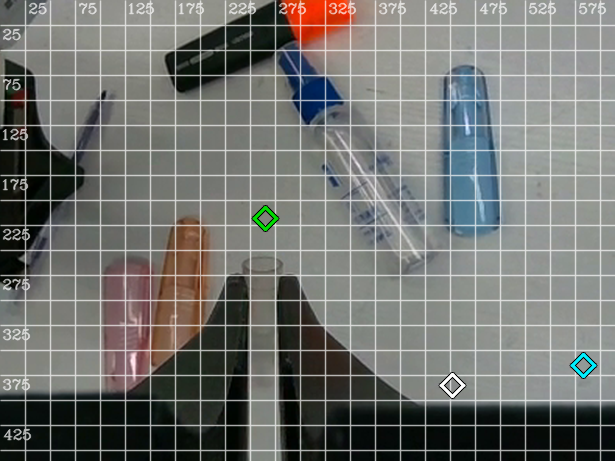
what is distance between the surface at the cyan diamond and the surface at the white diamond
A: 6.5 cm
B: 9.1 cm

A

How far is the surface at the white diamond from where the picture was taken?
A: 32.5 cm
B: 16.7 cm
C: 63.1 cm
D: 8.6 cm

A

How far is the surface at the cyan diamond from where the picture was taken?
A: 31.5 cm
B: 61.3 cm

A

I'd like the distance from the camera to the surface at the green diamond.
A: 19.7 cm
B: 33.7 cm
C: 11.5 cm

B

